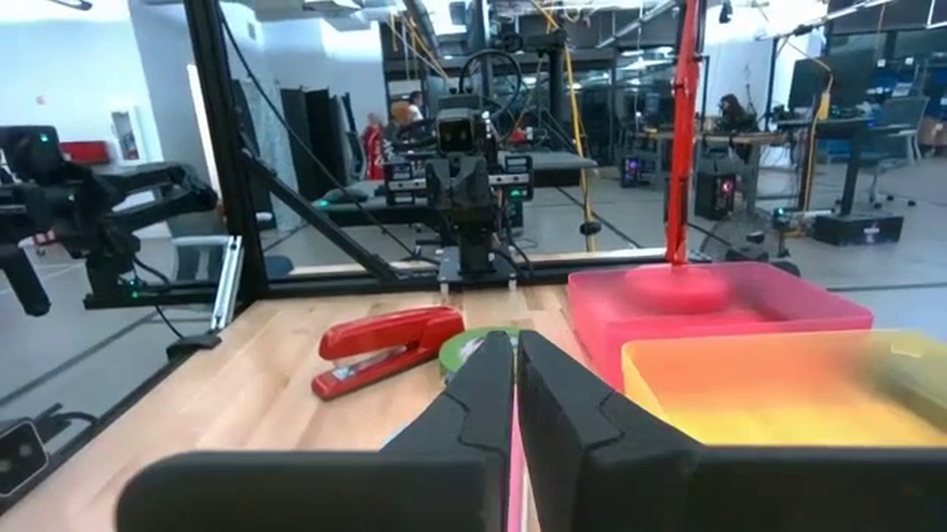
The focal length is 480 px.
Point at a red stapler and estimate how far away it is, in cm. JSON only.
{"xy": [409, 333], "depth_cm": 52.0}
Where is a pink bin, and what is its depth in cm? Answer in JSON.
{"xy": [777, 303], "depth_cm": 56.9}
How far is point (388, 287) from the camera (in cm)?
77.2
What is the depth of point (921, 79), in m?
4.676
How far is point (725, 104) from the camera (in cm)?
484.2
